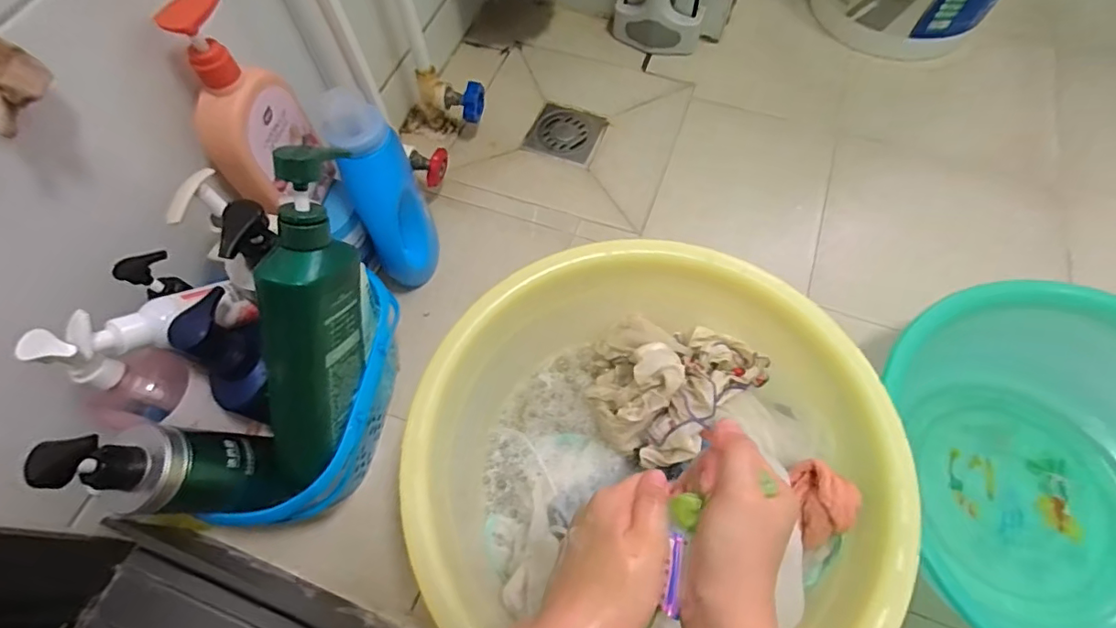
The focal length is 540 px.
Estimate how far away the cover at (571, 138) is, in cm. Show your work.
Endpoints: (533, 123), (597, 142)
Real span ≈ 10.1 cm
Apparent span = √((597 − 533)² + (142 − 123)²) = 67 px
Distance = focal length × real span ÷ apparent span = 540 × 10.1 ÷ 67 = 81.4 cm
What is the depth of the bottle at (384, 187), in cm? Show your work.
Endpoints: (339, 87), (425, 284)
Real span ≈ 23.6 cm
Apparent span = √((425 − 339)² + (284 − 87)²) = 215 px
Distance = focal length × real span ÷ apparent span = 540 × 23.6 ÷ 215 = 59.3 cm
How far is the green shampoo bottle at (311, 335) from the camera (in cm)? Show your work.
Endpoints: (280, 147), (317, 477)
Real span ≈ 26.3 cm
Apparent span = √((317 − 280)² + (477 − 147)²) = 332 px
Distance = focal length × real span ÷ apparent span = 540 × 26.3 ÷ 332 = 42.8 cm
